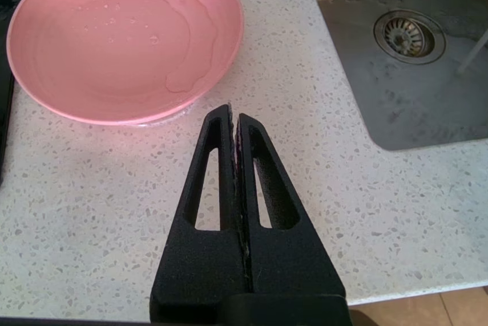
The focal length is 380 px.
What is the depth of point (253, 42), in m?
0.343
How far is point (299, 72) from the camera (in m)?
0.329
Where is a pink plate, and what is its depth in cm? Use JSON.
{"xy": [124, 32], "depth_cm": 34.7}
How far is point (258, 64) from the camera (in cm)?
33.4
